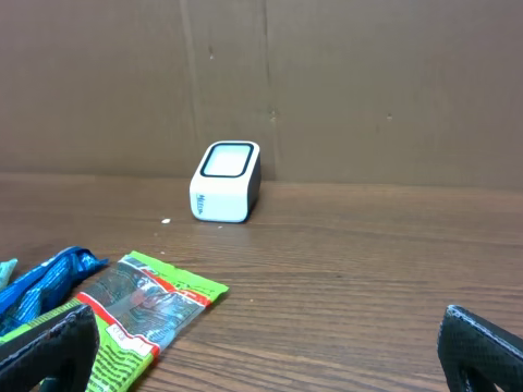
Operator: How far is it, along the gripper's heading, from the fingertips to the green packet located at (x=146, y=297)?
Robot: roughly 21.1 cm
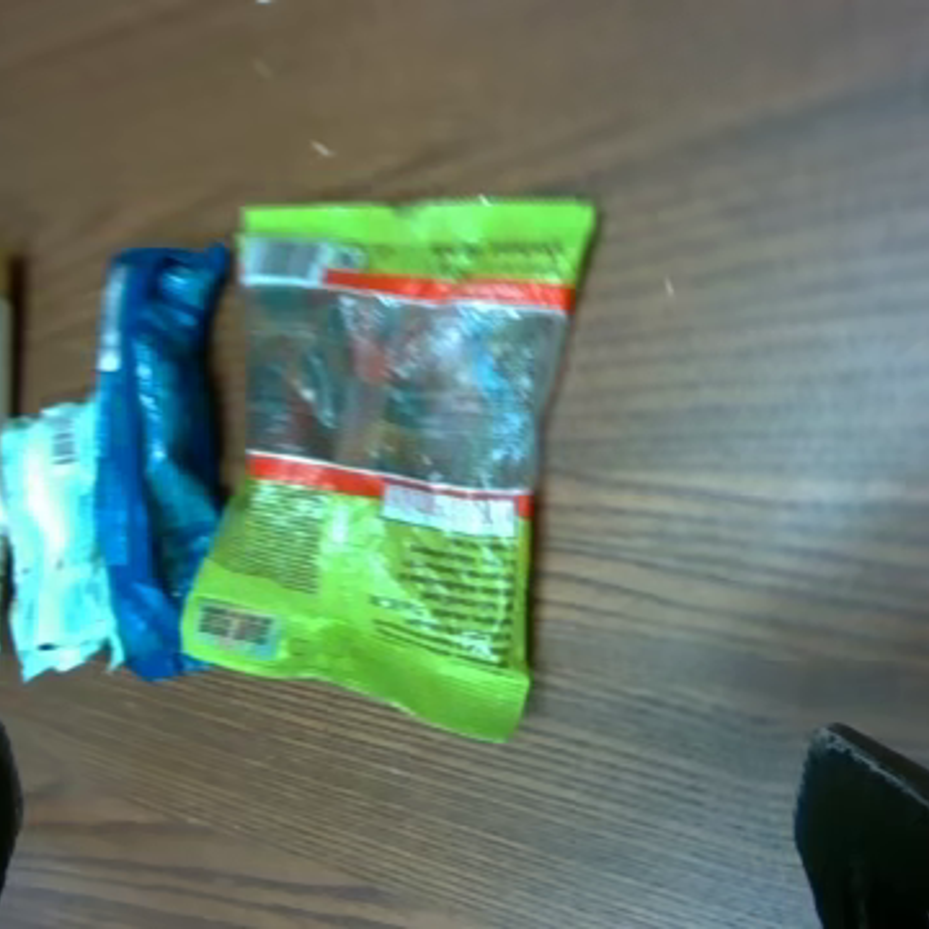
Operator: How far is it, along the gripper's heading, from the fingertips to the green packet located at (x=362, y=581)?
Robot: roughly 17.6 cm
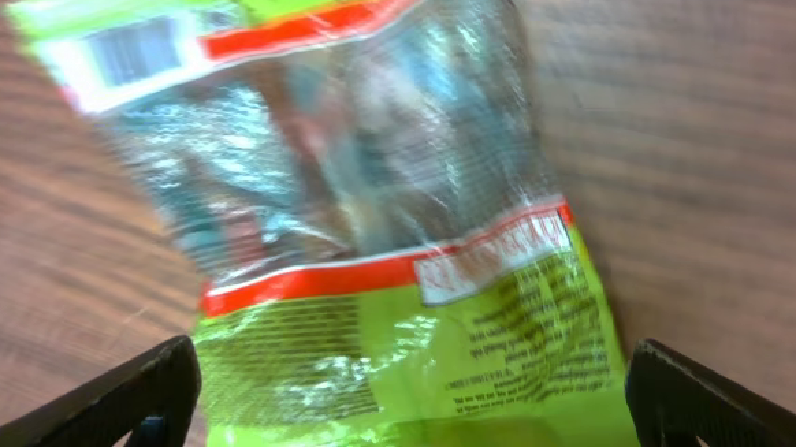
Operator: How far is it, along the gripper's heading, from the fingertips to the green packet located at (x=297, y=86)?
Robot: roughly 7.2 cm
